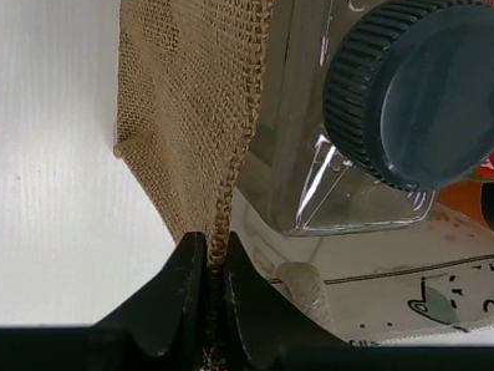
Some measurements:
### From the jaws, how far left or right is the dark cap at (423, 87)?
3.6 centimetres right

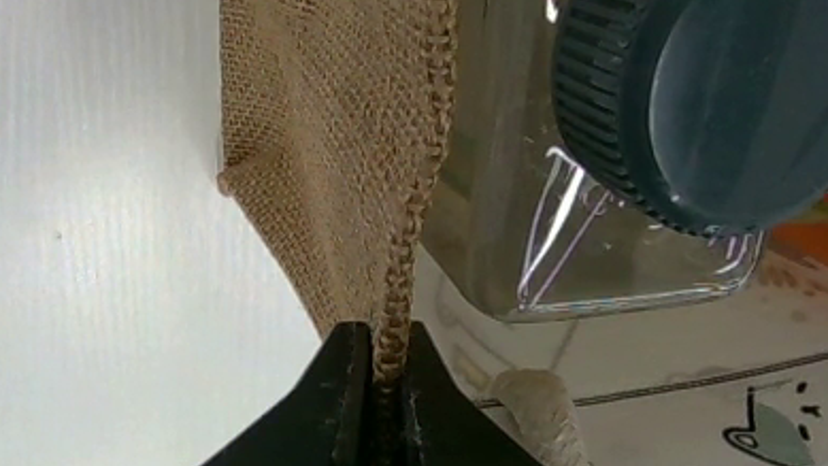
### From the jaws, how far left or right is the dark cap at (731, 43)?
3.3 centimetres right

